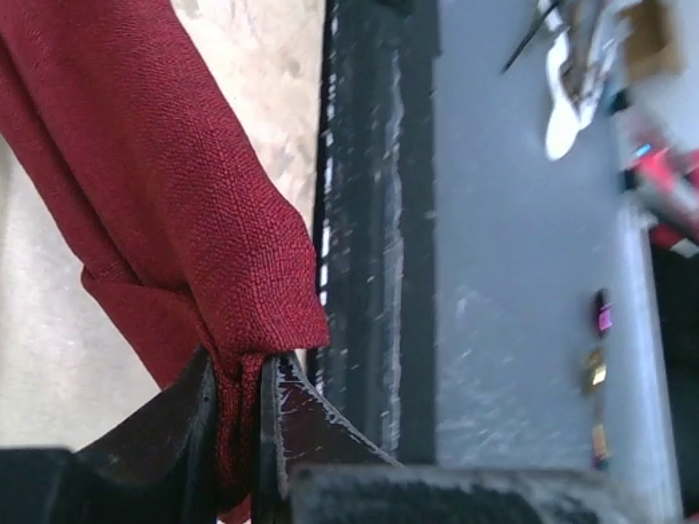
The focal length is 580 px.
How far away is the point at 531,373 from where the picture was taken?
1.676 feet

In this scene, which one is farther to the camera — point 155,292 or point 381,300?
point 381,300

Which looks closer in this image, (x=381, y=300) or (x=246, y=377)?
(x=246, y=377)

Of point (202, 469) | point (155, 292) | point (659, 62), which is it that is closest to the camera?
point (202, 469)

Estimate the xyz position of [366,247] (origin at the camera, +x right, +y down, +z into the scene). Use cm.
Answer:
(1.0, -0.9, 38.2)

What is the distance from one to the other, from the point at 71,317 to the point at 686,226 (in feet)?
2.952

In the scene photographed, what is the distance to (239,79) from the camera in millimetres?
329

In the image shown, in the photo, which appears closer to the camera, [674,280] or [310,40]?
[310,40]

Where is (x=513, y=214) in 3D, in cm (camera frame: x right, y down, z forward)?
(14.6, -4.3, 53.8)

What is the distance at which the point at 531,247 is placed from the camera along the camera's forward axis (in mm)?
554

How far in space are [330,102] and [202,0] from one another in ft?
0.349

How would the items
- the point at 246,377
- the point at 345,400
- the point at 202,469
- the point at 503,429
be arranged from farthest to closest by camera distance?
the point at 503,429, the point at 345,400, the point at 246,377, the point at 202,469

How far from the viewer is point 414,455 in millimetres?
379

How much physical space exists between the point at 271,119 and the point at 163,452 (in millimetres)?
291

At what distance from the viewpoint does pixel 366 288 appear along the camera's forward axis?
37.5 cm

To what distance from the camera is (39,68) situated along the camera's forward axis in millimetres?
159

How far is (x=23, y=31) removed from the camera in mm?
160

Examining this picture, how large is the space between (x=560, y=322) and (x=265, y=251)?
1.631ft

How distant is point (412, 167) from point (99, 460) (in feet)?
1.259

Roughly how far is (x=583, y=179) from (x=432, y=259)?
33.3 centimetres

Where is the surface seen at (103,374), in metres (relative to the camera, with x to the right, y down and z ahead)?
(-0.107, 0.049, 0.240)

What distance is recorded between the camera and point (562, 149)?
646 millimetres

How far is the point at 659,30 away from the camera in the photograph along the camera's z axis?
2302 mm
